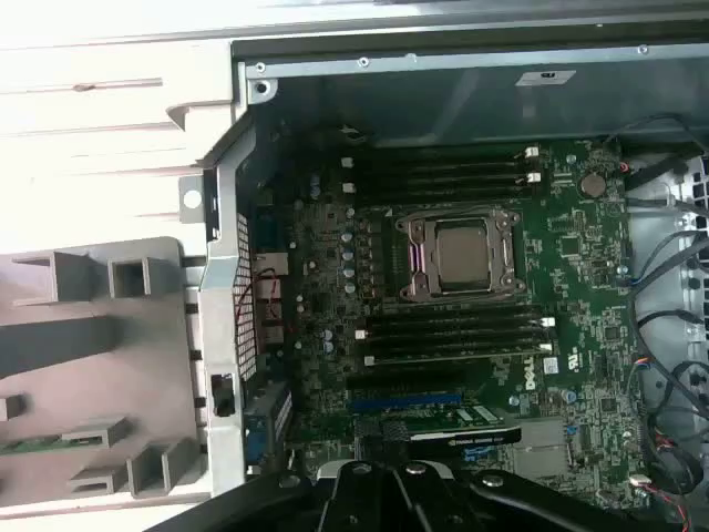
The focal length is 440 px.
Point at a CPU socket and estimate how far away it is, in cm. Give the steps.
Location: (461, 257)
Edge pixels: (409, 258), (512, 251)
Span in pixels = √((512 − 409)² + (258 − 251)²) = 103 px
Actual span ≈ 8.4 cm
Depth = focal length × actual span / span in pixels = 440 × 8.4 / 103 = 35.9 cm
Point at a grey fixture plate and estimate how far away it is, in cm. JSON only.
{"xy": [139, 381], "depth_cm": 36.2}
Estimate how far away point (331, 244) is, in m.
0.357
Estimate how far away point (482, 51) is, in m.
0.213
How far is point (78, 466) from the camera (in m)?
0.357
